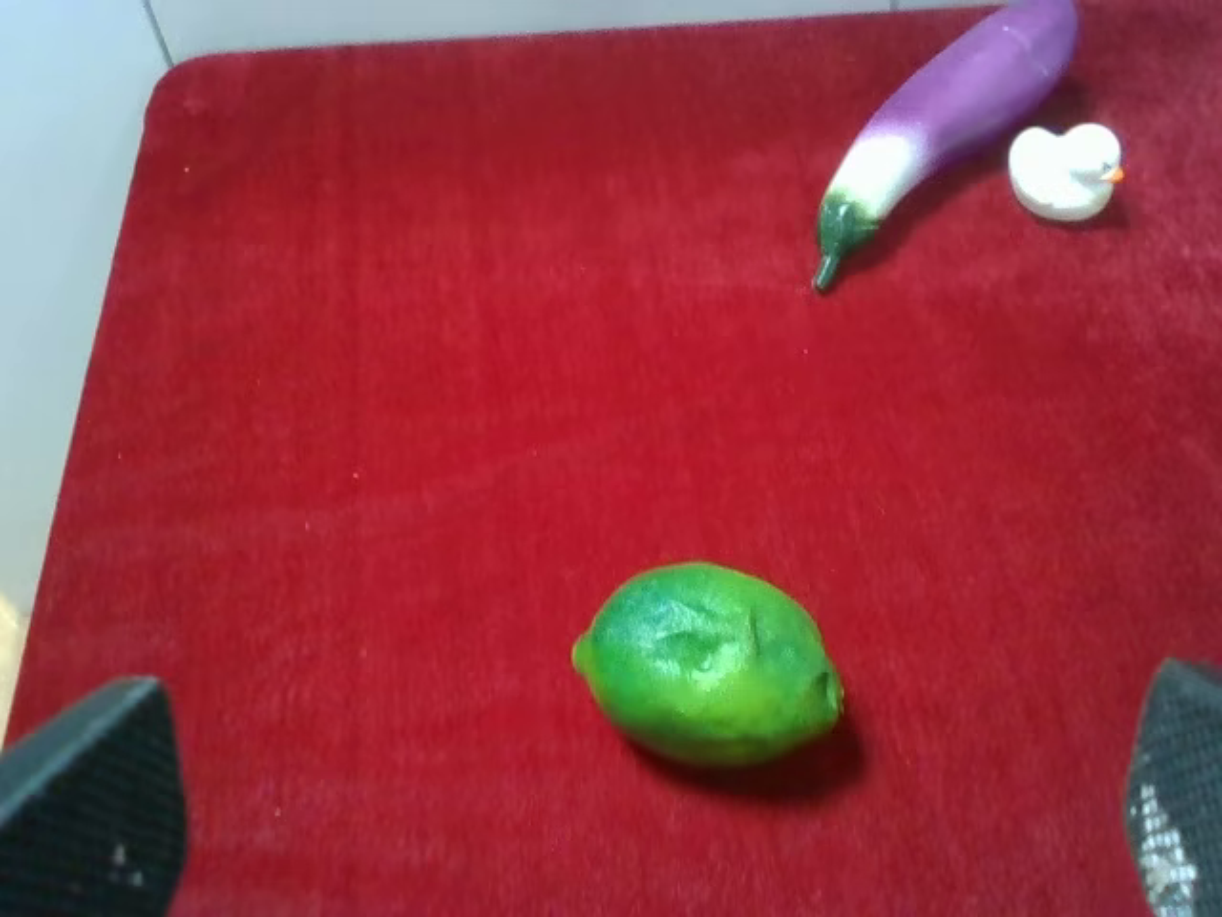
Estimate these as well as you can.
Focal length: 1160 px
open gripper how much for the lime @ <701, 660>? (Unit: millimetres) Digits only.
72
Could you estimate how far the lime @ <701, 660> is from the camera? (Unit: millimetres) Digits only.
355
